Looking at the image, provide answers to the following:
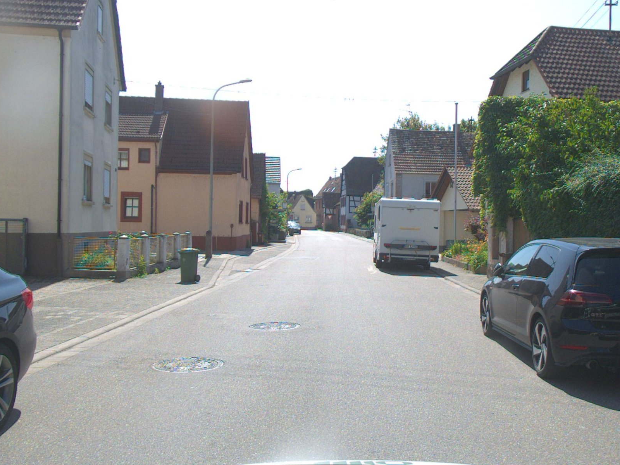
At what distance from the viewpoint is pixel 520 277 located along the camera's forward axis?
25.1ft

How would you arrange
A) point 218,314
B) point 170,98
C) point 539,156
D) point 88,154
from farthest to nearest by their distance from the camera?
point 170,98 > point 88,154 > point 539,156 > point 218,314

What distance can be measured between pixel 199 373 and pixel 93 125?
50.7 feet

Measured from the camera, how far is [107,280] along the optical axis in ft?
56.5

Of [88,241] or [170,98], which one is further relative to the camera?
[170,98]

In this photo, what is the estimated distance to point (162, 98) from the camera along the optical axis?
39407 millimetres

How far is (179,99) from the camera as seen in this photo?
39.9m

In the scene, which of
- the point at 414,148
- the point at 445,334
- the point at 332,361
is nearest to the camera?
the point at 332,361

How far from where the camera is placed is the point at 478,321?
35.0ft

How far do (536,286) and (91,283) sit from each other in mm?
12560

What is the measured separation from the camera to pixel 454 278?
2034 cm

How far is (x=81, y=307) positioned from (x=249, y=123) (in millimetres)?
30360

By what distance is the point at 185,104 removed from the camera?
39860 mm

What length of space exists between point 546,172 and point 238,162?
26.6m

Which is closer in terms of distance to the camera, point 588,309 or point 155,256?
point 588,309

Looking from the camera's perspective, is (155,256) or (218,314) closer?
(218,314)

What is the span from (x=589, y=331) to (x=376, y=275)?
49.8 ft

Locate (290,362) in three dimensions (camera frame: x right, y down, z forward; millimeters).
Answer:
(-219, 1432, 7240)

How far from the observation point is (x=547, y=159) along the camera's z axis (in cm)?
1326

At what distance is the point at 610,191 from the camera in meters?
10.1

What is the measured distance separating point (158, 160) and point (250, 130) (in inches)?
288

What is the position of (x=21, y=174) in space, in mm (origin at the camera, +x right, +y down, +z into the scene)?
(-7896, -1498, 17369)

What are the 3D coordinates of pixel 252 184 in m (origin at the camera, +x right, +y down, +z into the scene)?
(-4.45, -3.54, 48.75)
